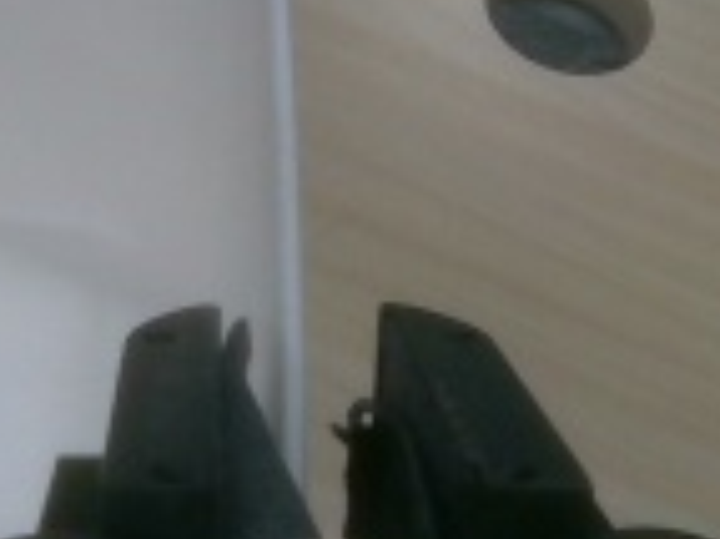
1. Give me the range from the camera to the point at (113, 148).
25.3 cm
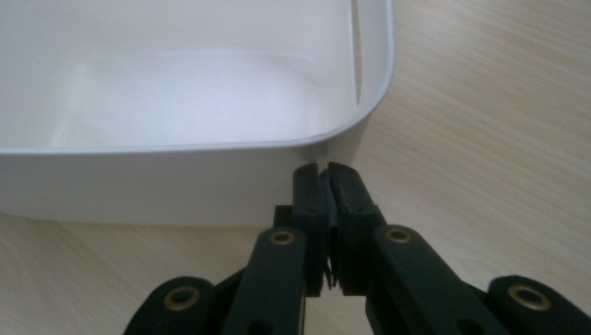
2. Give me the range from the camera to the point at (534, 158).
24.0 cm
